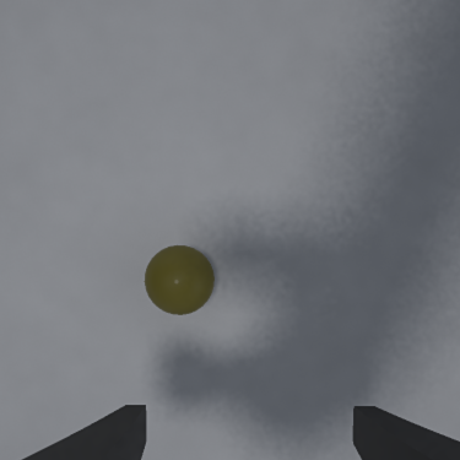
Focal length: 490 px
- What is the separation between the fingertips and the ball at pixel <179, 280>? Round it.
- 11 cm
